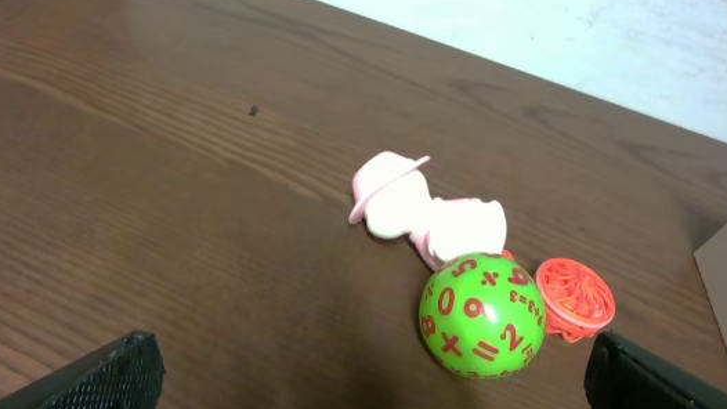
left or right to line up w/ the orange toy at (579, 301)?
Right.
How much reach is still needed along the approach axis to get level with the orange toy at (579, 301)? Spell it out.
Fifteen centimetres.
